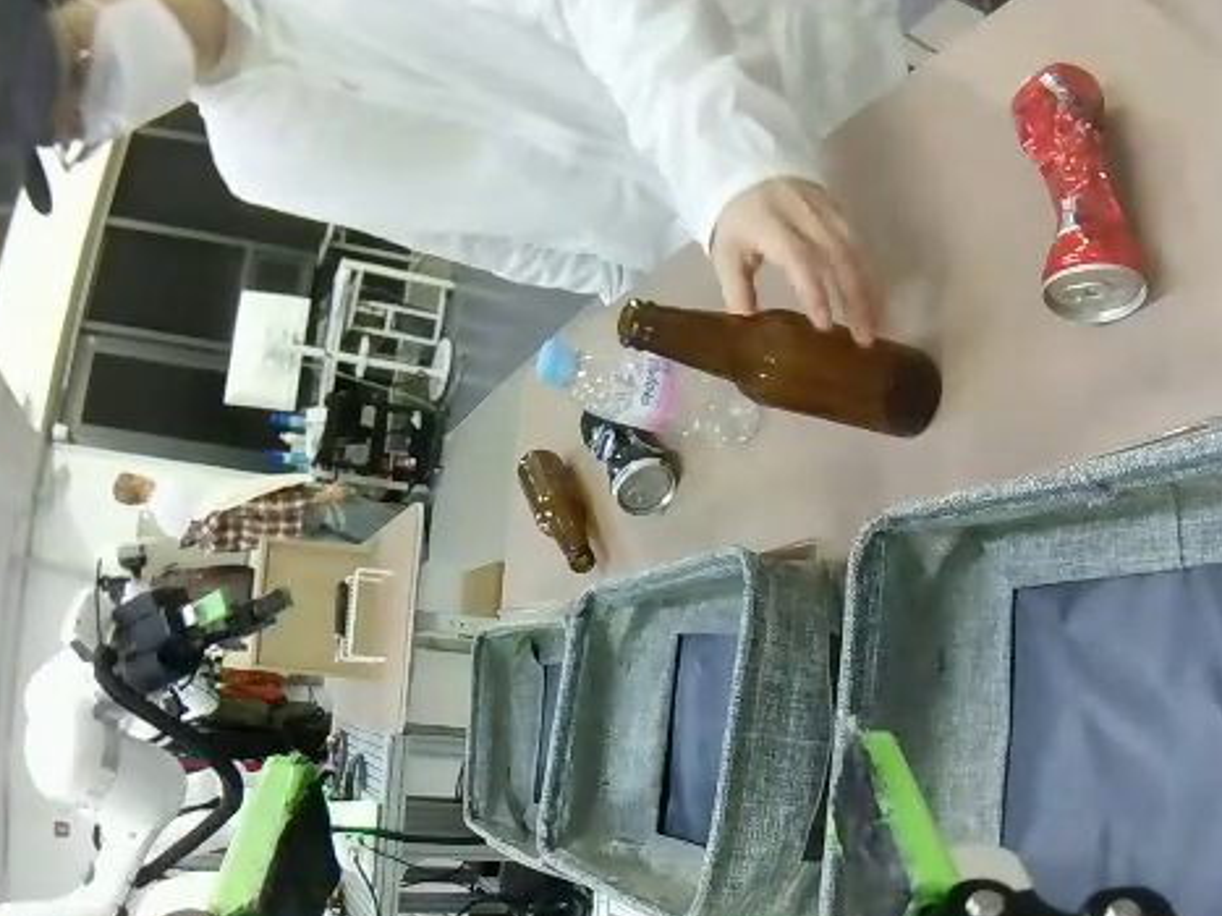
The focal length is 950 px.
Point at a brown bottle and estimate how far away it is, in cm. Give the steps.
Location: (791, 365)
Opposite edges: (769, 403), (790, 312)
Size in the image = sqrt((790 - 769)^2 + (403 - 312)^2) = 93 px
Actual size: about 5.1 cm
Depth = focal length * actual size / size in the image = 950 * 5.1 / 93 = 52.1 cm
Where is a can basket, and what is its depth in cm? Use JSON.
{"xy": [749, 880], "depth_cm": 48.0}
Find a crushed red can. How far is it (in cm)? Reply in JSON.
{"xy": [1092, 270], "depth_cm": 36.7}
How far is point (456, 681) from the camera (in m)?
3.315
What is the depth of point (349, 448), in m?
4.649
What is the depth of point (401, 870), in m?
2.206
